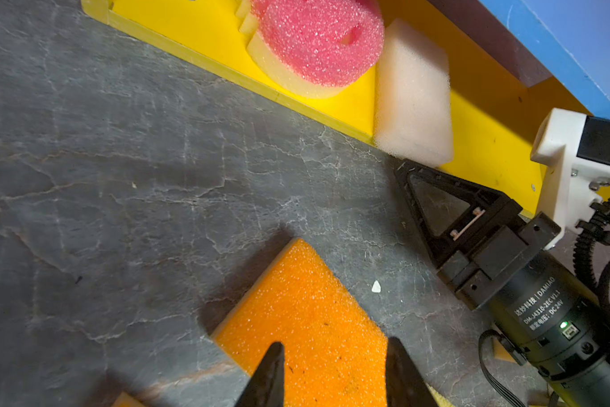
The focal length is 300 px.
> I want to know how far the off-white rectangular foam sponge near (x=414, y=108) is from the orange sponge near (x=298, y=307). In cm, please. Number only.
16.8
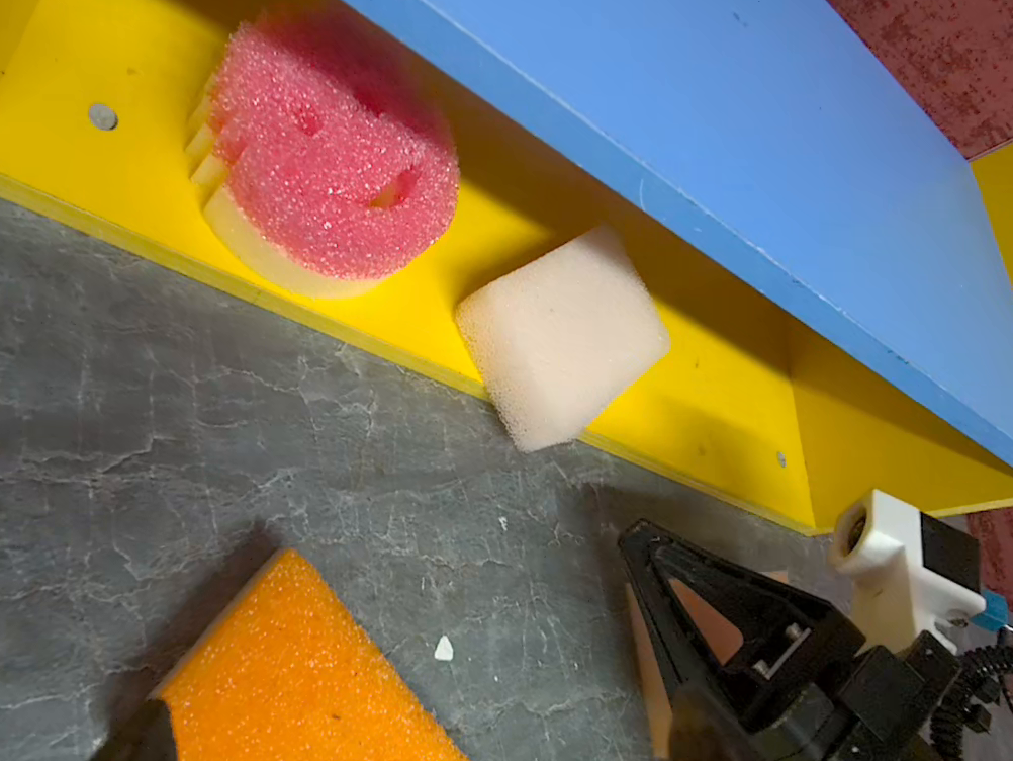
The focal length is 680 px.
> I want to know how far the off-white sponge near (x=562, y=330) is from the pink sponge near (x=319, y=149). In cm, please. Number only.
13.0
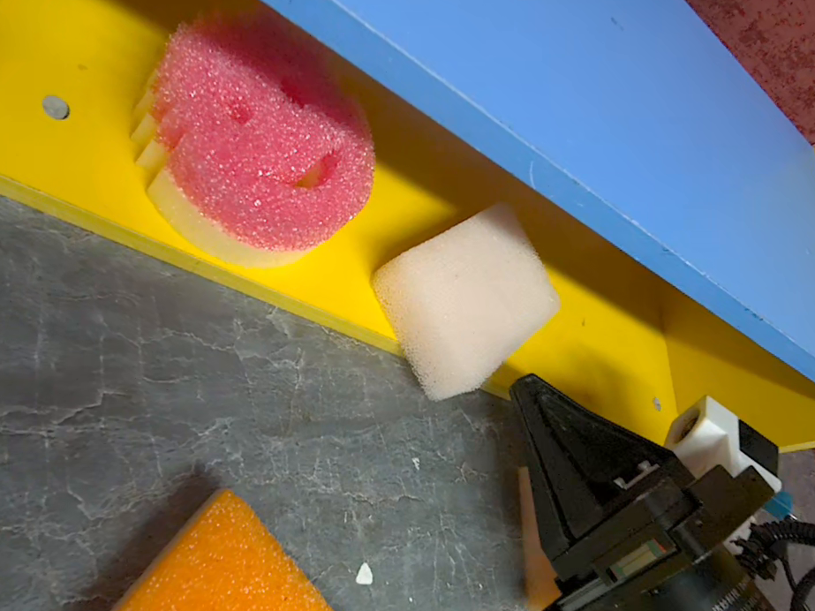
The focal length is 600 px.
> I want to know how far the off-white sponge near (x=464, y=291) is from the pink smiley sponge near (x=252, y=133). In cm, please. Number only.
12.5
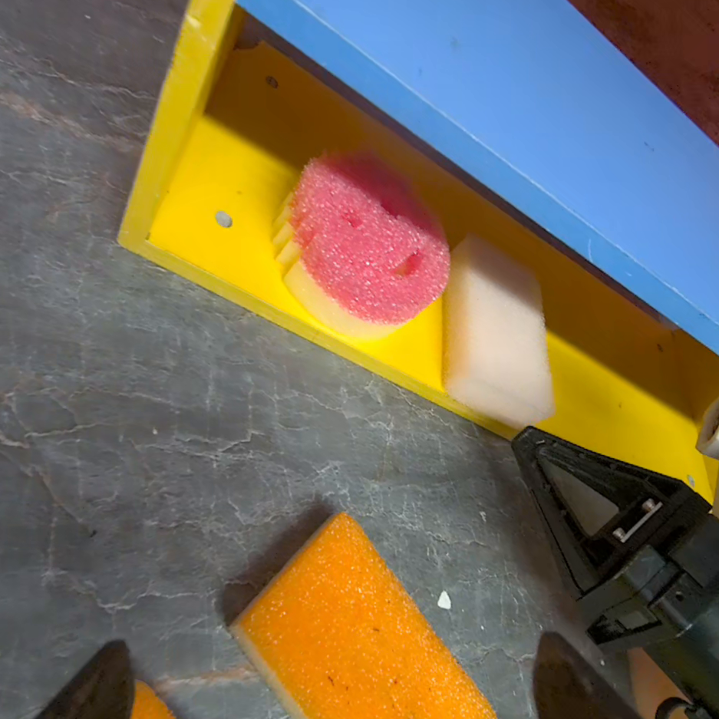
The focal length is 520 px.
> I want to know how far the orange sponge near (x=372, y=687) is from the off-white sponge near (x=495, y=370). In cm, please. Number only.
17.6
